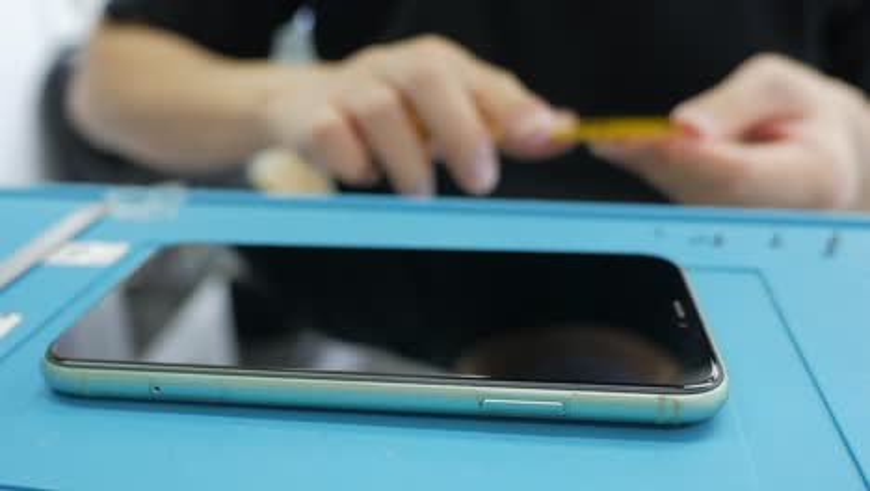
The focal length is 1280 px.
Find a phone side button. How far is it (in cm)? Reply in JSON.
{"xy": [523, 408], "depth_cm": 24.4}
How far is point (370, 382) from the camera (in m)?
0.246
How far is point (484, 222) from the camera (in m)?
0.325
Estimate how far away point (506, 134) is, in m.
0.348
